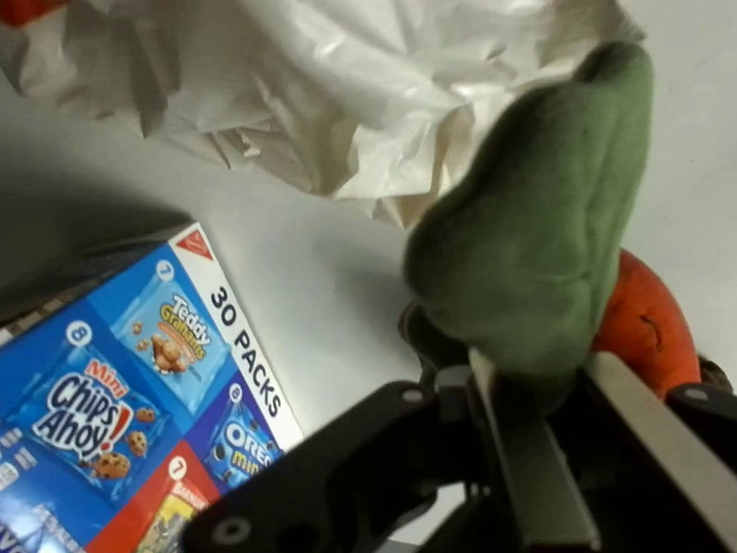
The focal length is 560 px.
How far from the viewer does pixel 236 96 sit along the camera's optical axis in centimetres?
32.6

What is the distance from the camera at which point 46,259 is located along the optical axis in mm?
560

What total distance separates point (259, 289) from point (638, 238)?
298 millimetres

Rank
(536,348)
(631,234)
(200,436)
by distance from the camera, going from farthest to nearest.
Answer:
(200,436), (631,234), (536,348)

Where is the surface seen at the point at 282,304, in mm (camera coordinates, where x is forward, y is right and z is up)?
(481, -72, -24)

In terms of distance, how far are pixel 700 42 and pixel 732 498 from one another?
296 mm

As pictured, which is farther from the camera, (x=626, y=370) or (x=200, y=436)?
(x=200, y=436)

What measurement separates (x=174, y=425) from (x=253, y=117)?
0.722 ft

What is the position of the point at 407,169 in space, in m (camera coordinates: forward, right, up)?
(0.310, 0.022, 0.059)

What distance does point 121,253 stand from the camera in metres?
0.447

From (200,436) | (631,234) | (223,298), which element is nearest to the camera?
(631,234)

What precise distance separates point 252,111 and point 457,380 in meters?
0.258

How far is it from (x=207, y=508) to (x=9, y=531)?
1.004 feet

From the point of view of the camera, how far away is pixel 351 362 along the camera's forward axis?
1.593ft

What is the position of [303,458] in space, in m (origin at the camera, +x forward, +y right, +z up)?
(0.098, -0.011, -0.031)

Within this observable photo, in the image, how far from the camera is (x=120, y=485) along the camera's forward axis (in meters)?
0.369

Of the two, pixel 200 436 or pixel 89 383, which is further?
pixel 200 436

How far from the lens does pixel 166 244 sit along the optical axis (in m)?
0.430

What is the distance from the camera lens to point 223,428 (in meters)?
0.446

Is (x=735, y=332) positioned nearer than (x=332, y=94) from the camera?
No

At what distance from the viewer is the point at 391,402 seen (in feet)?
0.379

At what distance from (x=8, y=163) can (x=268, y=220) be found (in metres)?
0.251

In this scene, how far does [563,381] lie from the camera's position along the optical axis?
0.121 meters
